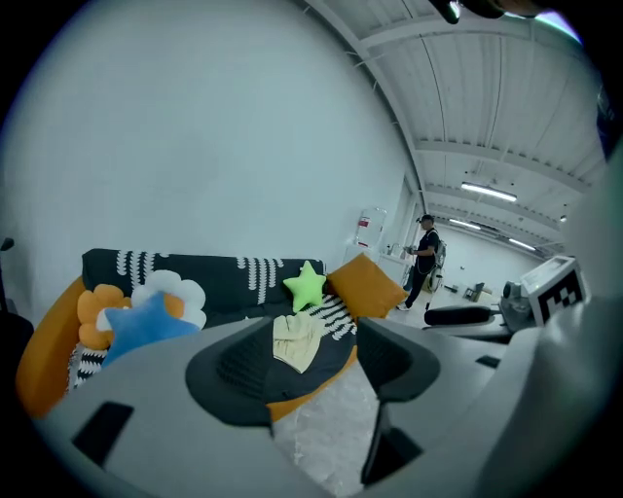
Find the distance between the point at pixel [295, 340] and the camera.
602 mm
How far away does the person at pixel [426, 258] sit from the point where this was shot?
2163 mm
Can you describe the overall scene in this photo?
A gripper with dark finger pads faces a couch draped with a black and white patterned cover, with several cushions and a pale cloth on it. The couch stands against a plain pale wall in a large room with a ribbed ceiling and strip lights. A person in dark clothing and a cap stands in the background.
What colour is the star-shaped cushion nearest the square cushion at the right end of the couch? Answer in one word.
Green
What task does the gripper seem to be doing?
Probably tidying the couch or picking up the cloth
